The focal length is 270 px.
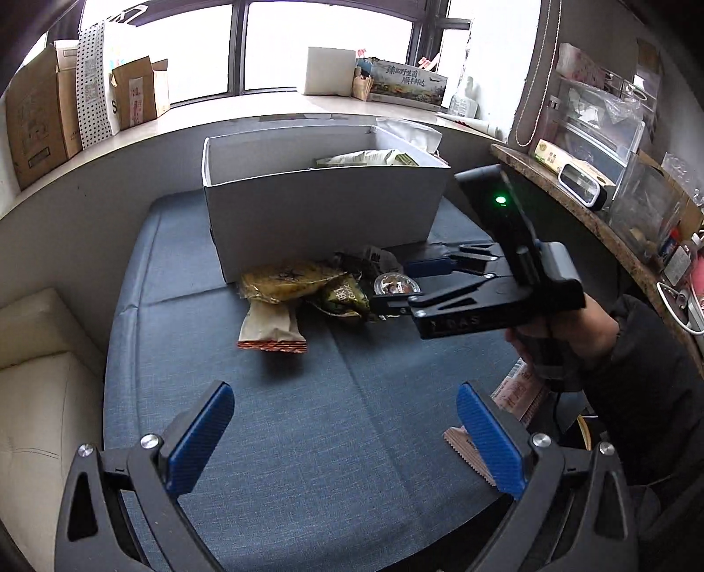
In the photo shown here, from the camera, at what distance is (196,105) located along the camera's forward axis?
22.23 inches

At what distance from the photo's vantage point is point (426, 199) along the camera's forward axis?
1.053 feet

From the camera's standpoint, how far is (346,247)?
1.071 ft

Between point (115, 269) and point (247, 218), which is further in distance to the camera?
point (115, 269)

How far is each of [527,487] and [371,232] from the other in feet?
1.023

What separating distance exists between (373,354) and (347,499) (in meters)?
0.133

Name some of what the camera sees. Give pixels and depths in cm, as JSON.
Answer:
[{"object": "green snack packet", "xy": [342, 299], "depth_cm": 24.3}]

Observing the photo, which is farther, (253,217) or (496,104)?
(496,104)

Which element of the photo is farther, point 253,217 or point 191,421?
point 253,217

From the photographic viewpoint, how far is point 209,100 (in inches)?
24.80

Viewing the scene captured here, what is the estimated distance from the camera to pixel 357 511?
0.158 meters

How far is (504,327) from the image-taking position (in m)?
0.158

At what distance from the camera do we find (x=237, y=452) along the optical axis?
0.176m

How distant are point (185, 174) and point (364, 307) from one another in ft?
1.462

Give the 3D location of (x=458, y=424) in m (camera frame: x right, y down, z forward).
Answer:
(0.099, 0.107, 0.210)

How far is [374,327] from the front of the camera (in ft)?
0.893

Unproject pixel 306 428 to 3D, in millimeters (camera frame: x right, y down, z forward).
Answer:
(-33, 99, 198)

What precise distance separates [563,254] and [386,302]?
159mm
